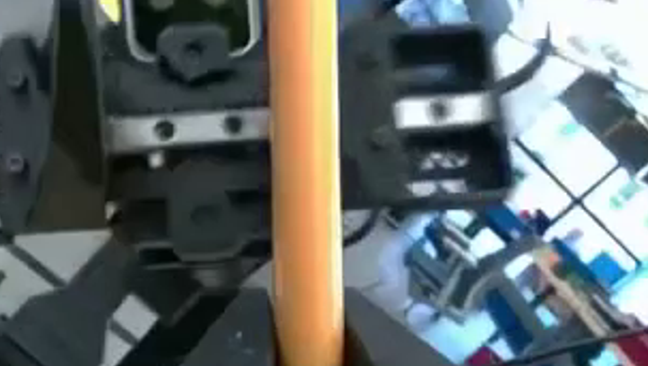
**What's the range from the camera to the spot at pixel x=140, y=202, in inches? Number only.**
7.9

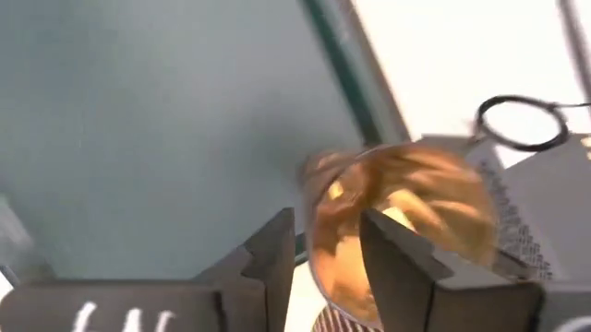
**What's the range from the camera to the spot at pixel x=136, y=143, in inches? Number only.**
10.7

